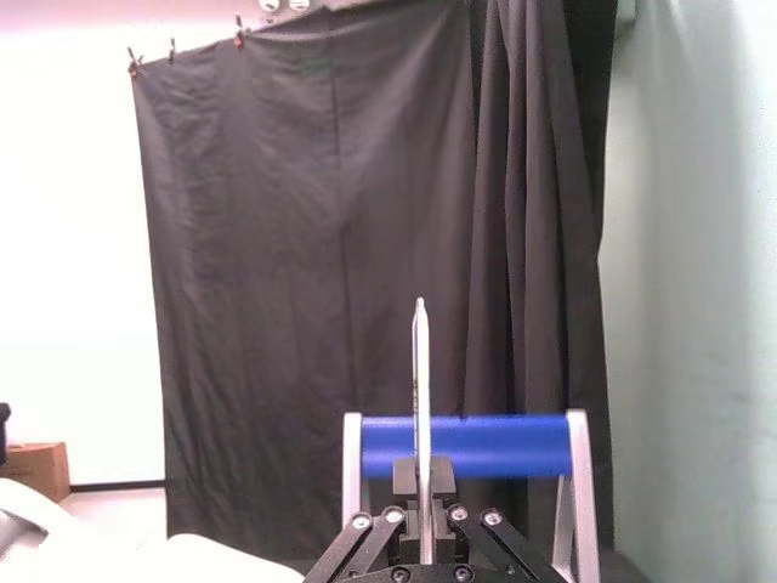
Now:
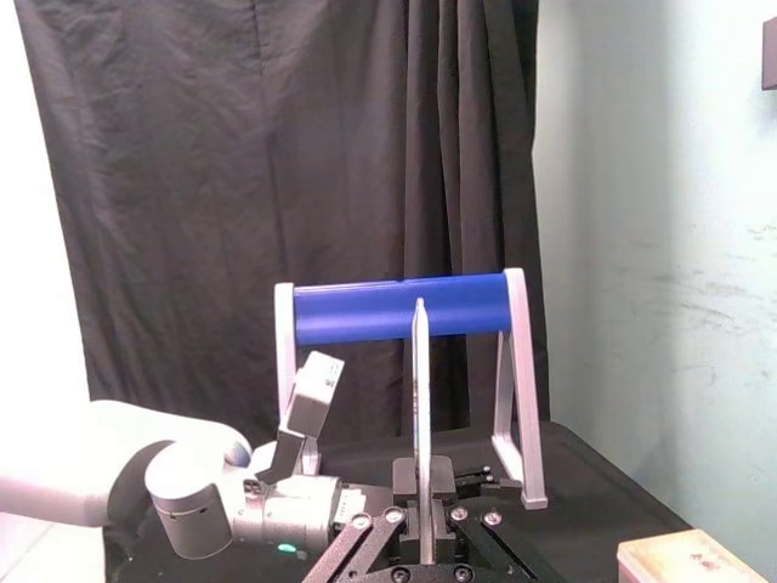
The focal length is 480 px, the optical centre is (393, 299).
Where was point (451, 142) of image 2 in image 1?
[517, 247]
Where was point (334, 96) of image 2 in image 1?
[405, 190]
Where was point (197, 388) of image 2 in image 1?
[261, 455]
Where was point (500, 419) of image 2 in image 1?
[559, 552]
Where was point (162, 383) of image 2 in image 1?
[229, 447]
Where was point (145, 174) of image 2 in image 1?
[229, 253]
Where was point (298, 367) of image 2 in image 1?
[361, 498]
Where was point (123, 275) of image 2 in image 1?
[202, 343]
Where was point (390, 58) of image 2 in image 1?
[460, 159]
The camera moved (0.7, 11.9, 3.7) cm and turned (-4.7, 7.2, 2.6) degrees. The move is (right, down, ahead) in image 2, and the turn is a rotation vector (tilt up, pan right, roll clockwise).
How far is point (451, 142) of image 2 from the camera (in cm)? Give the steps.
Match in image 1: (517, 247)
Lens distortion: small
Without the rotation = (517, 247) rotated by (4.7, -7.2, -2.6) degrees = (452, 204)
Shift in y = 204 - 142 = 62 px
Pixels from centre = 204 - 299 = -95 px
Depth = (focal length × move down - pixels from centre × move ahead) / shift = (480 × 11.9 - (-95) × 3.7) / 62 = (5712 - (-351.5)) / 62 = 6063.5 / 62 = 97.8 cm
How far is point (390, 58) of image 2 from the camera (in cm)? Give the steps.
Match in image 1: (460, 159)
Lens distortion: small
Without the rotation = (460, 159) rotated by (4.7, -7.2, -2.6) degrees = (393, 115)
Shift in y = 115 - 58 = 57 px
Pixels from centre = 115 - 299 = -184 px
Depth = (focal length × move down - pixels from centre × move ahead) / shift = (480 × 11.9 - (-184) × 3.7) / 57 = (5712 - (-680.8)) / 57 = 6392.8 / 57 = 112.2 cm
